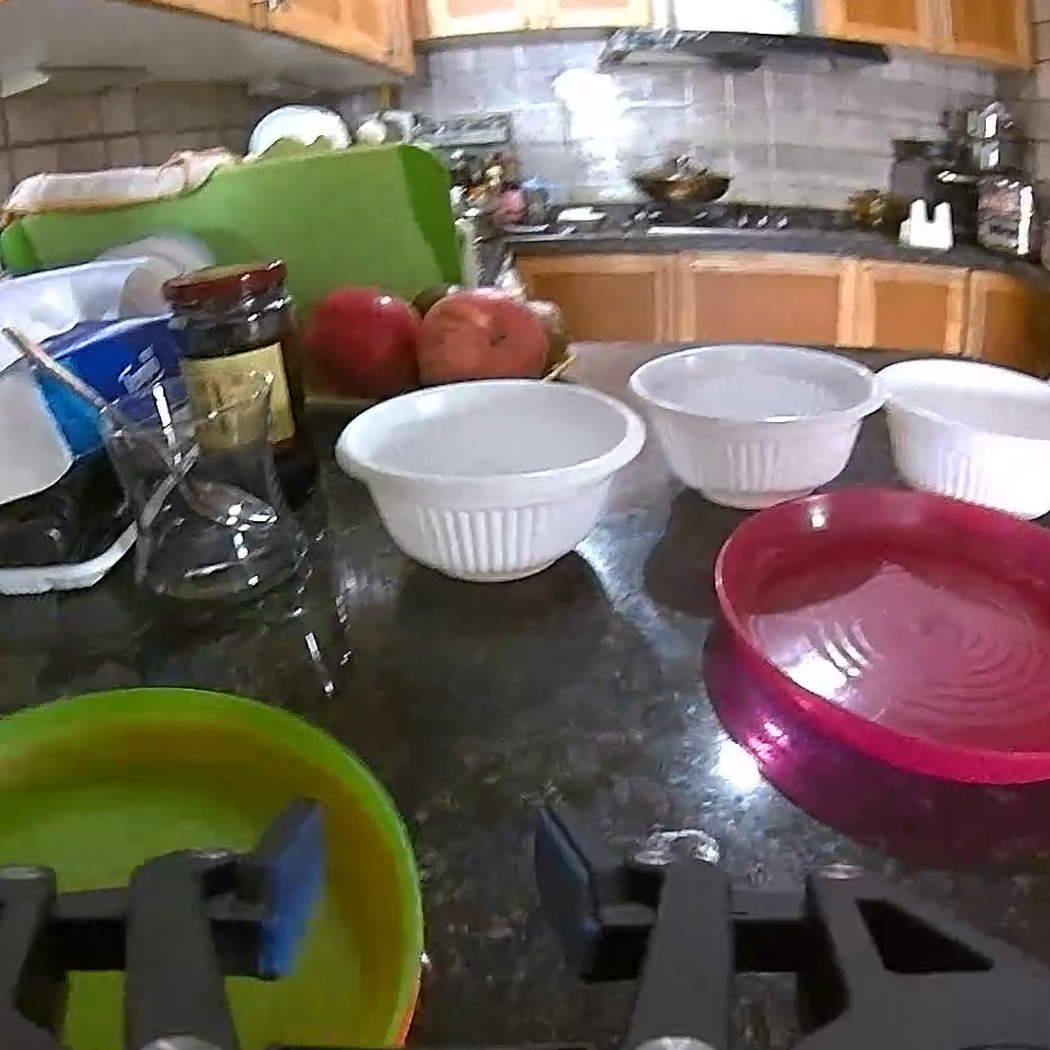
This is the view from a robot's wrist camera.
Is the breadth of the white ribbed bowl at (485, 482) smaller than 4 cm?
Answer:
No
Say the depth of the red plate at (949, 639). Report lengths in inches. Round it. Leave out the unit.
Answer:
11
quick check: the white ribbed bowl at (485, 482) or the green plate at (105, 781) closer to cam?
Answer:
green plate
